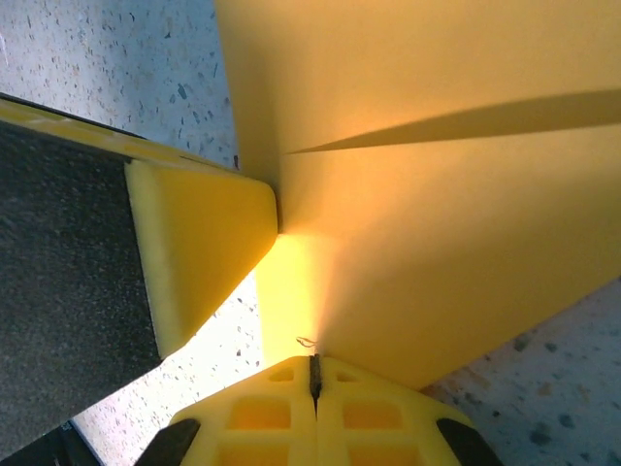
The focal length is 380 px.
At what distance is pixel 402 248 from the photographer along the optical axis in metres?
0.071

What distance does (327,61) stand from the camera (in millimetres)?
73

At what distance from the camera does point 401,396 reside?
7.0 centimetres

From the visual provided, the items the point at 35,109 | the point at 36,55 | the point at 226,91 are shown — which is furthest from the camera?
the point at 36,55

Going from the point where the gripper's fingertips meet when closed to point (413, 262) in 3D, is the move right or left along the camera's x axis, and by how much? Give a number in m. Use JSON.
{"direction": "right", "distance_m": 0.017}

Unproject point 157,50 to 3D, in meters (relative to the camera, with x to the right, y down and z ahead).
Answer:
(-0.046, -0.055, 0.112)

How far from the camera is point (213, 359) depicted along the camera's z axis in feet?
0.433

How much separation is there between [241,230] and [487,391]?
55 mm

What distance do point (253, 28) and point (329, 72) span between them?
24 mm

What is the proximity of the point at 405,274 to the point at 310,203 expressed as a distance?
26mm

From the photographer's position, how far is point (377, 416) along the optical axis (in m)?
0.071

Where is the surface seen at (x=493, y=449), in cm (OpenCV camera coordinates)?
(3.3, 3.8, 6.8)

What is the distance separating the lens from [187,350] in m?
0.144

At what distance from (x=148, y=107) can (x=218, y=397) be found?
0.096 m

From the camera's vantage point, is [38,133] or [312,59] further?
[312,59]

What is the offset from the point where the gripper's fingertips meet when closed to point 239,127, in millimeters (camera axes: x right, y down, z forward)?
(-19, -62, 1)

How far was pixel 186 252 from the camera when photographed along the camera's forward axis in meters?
0.064

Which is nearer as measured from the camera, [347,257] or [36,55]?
[347,257]

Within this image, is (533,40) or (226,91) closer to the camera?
(533,40)

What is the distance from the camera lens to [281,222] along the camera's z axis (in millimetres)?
92

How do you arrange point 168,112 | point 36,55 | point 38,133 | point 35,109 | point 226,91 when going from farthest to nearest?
point 36,55 > point 168,112 > point 226,91 > point 35,109 > point 38,133

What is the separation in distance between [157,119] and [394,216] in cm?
8.8

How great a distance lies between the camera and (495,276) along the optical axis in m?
0.061

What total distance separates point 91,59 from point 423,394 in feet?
0.527

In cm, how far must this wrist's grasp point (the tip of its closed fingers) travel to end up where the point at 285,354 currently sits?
1.4

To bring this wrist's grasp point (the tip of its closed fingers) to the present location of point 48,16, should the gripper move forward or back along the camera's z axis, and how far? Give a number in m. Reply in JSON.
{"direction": "forward", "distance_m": 0.070}

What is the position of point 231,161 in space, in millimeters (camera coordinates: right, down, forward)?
(-21, -20, 100)
